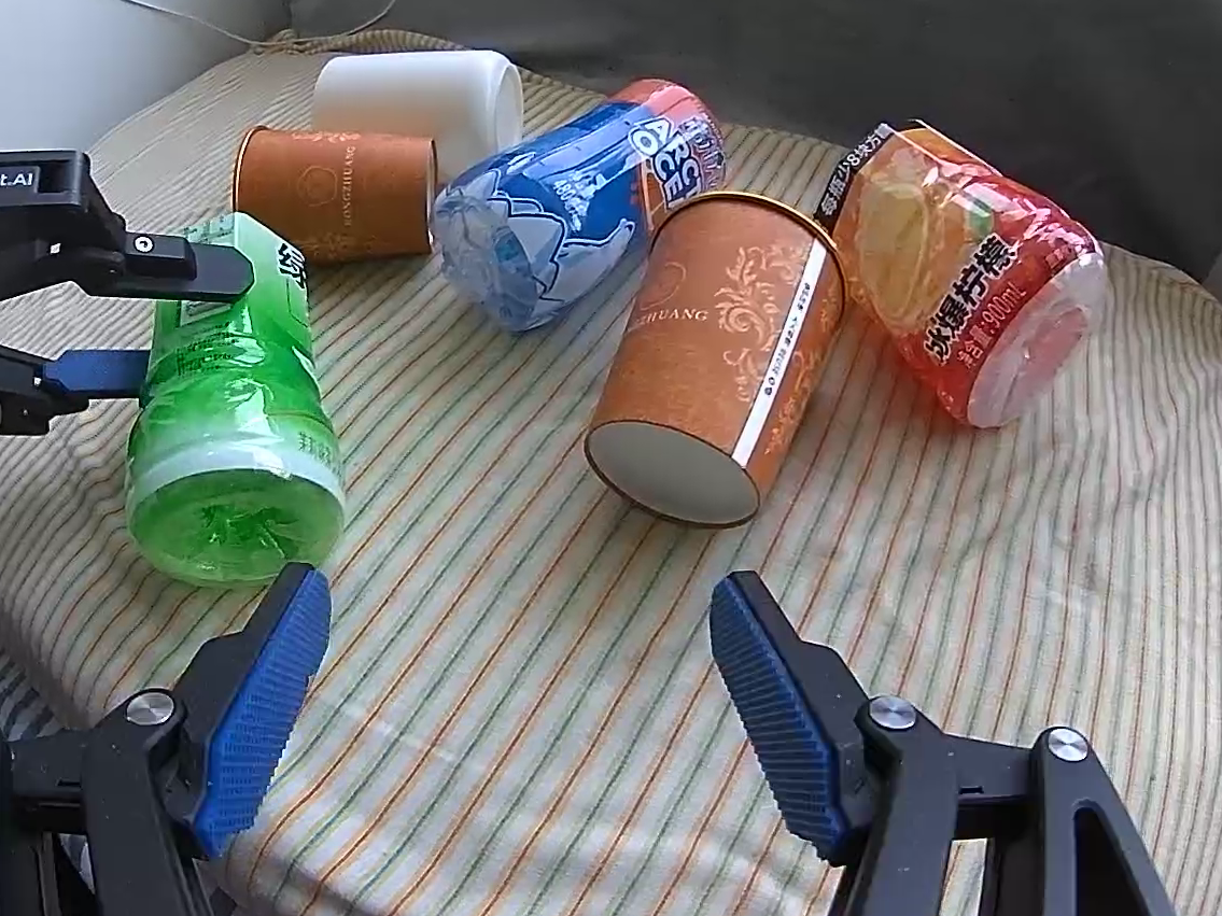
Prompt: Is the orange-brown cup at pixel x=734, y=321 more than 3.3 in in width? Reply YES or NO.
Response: NO.

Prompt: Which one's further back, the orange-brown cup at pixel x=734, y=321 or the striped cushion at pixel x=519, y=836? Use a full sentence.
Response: Of the orange-brown cup at pixel x=734, y=321 and the striped cushion at pixel x=519, y=836, the more distant from the viewpoint is the orange-brown cup.

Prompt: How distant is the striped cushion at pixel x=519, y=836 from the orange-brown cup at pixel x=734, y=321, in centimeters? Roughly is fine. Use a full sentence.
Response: The segment joining the orange-brown cup at pixel x=734, y=321 and the striped cushion at pixel x=519, y=836 has a length of 14 cm.

